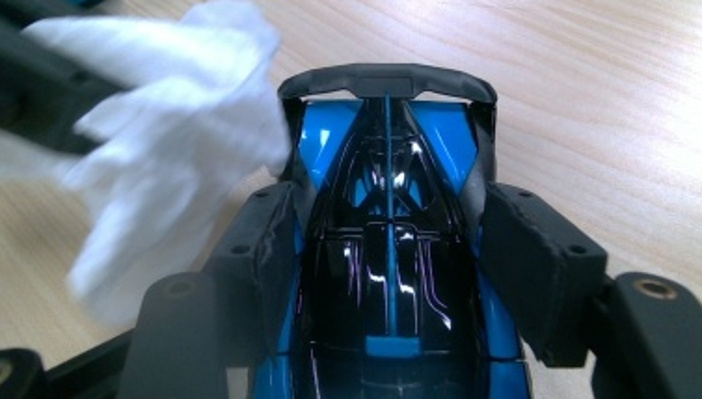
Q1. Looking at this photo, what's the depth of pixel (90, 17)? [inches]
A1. 3.7 inches

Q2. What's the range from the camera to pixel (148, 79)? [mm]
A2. 93 millimetres

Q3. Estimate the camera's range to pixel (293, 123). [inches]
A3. 4.4 inches

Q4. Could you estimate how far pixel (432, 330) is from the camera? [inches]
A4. 3.1 inches

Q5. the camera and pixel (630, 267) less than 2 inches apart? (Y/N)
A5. N

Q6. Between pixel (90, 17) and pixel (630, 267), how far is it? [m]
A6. 0.166 metres

